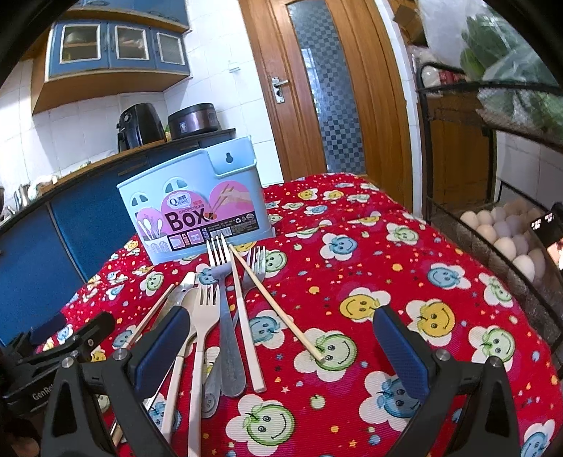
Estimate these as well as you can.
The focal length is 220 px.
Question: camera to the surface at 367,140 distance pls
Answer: Around 122.3 centimetres.

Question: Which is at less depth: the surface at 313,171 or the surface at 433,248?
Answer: The surface at 433,248.

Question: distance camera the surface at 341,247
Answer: Around 21.9 centimetres.

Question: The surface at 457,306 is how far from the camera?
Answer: Around 11.2 centimetres.

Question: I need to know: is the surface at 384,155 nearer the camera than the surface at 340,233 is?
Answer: No.

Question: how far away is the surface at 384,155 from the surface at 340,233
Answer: Around 124.1 centimetres.

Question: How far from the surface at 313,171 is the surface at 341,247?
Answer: Around 124.4 centimetres.

